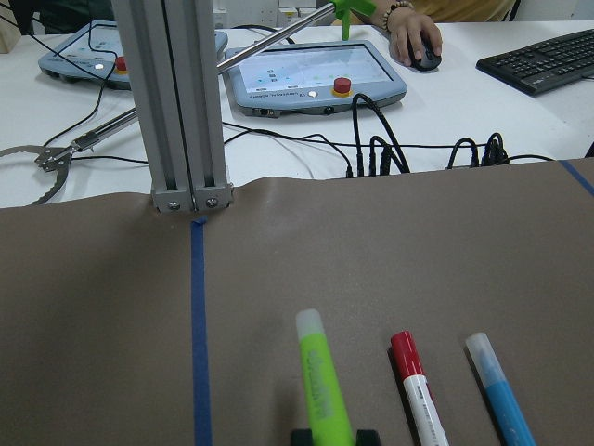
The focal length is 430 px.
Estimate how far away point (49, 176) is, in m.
0.581
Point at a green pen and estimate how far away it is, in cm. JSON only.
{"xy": [327, 411], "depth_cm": 17.6}
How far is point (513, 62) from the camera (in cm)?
88.4
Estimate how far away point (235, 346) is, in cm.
29.6
